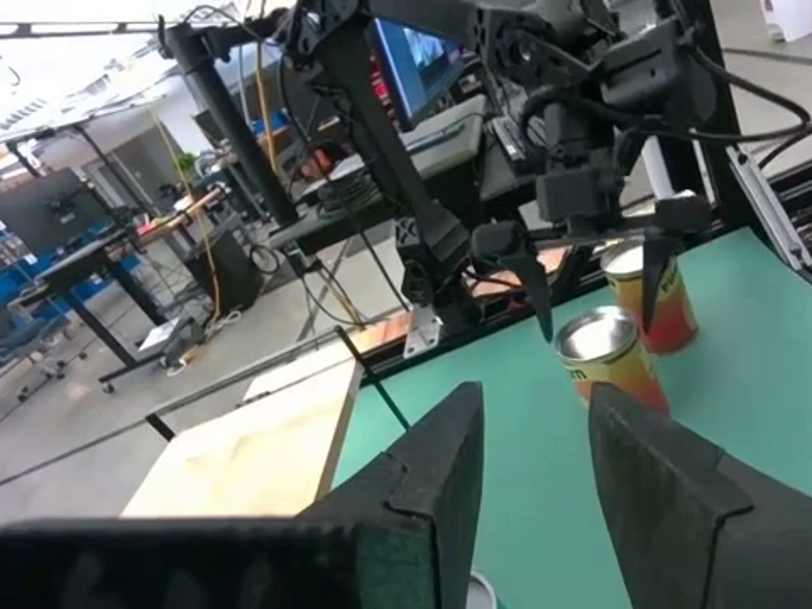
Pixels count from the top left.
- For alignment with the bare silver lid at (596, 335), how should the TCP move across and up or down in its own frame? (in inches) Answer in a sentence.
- The alignment correction needed for the bare silver lid at (596, 335) in the tool frame is 3.0 inches right and 4.4 inches down.
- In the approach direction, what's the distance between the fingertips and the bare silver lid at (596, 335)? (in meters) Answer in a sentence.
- Counting only the direction the gripper points, the bare silver lid at (596, 335) is ahead of the jaw tips by 0.306 meters.
